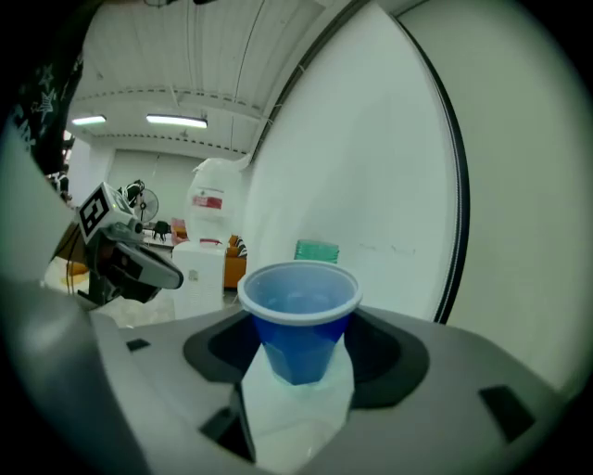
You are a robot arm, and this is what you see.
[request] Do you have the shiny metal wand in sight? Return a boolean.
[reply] false
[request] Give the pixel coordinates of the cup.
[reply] [299, 319]
